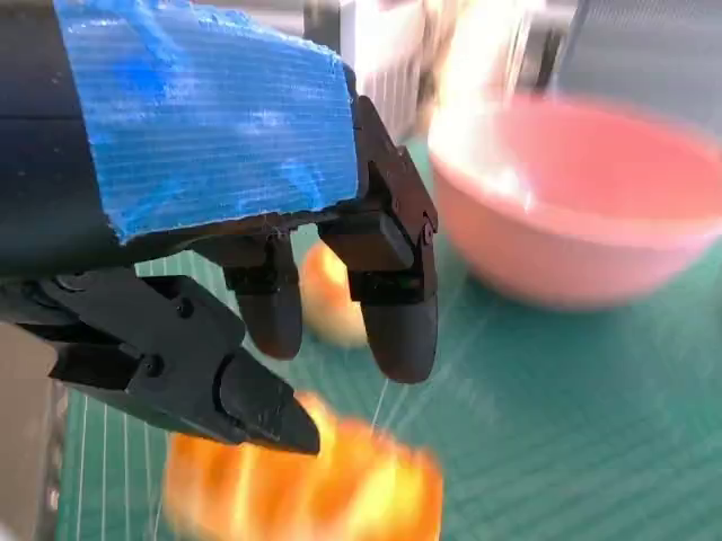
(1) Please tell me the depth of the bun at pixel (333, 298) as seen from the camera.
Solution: 259 mm
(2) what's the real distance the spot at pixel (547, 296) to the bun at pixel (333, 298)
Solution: 131 mm
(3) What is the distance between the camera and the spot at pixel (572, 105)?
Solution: 364 mm
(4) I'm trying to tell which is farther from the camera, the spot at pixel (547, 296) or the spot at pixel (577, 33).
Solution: the spot at pixel (577, 33)
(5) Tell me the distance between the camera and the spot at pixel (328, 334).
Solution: 274 mm
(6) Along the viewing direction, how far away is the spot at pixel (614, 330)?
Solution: 294 mm
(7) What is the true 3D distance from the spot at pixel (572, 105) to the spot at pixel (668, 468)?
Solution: 278 mm
